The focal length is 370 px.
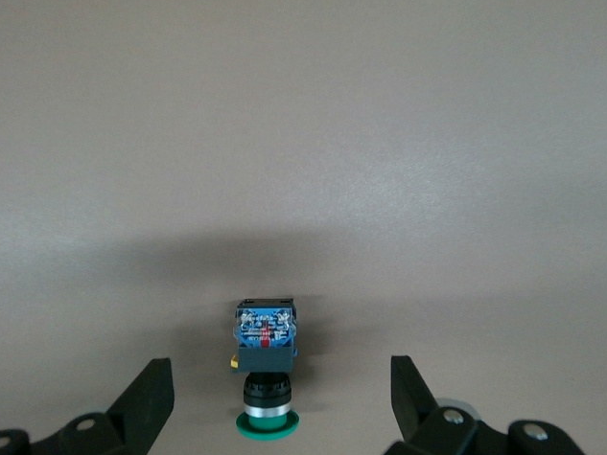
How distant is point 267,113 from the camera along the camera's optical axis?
0.238 metres

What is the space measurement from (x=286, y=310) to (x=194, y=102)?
0.145 m

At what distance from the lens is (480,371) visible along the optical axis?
239mm

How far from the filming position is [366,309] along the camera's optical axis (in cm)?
24.0

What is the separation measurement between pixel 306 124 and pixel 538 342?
20.7 centimetres

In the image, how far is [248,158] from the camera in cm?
23.9

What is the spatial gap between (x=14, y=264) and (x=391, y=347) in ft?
0.830

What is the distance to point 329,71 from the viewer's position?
9.34 inches

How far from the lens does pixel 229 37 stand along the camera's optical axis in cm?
23.8

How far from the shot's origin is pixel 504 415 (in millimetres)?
240

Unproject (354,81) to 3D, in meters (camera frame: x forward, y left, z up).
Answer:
(0.237, -0.033, 0.093)

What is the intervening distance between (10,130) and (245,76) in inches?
6.23

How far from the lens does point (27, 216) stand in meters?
0.242

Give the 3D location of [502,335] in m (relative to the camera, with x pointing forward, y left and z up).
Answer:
(0.239, -0.130, -0.071)

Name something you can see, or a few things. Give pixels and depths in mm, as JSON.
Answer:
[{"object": "button", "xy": [267, 353], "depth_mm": 214}]
